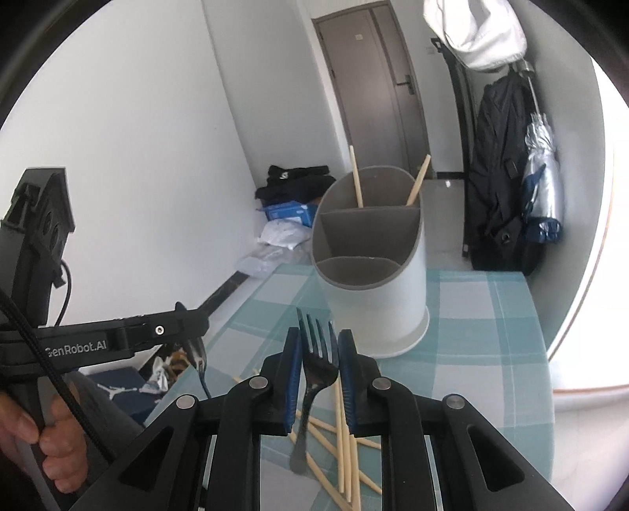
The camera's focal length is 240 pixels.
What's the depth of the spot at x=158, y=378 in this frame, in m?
0.64m
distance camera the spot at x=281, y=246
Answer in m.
1.24m
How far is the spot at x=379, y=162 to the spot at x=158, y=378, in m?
2.50m
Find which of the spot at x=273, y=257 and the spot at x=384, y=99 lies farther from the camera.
the spot at x=384, y=99
